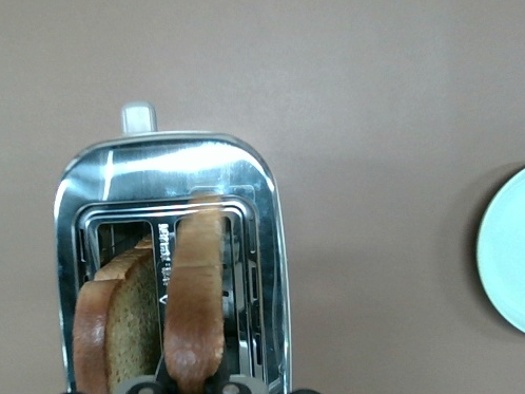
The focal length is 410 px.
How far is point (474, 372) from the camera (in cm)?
44.4
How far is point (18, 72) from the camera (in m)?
0.442
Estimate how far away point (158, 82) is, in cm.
43.8
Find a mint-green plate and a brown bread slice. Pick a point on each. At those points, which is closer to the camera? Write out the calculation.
Mint-green plate: at (524, 252), depth ~ 42.8 cm
Brown bread slice: at (198, 296), depth ~ 13.9 cm
Comparison: 13.9 < 42.8
Answer: brown bread slice
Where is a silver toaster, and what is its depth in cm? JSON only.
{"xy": [93, 189], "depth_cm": 26.2}
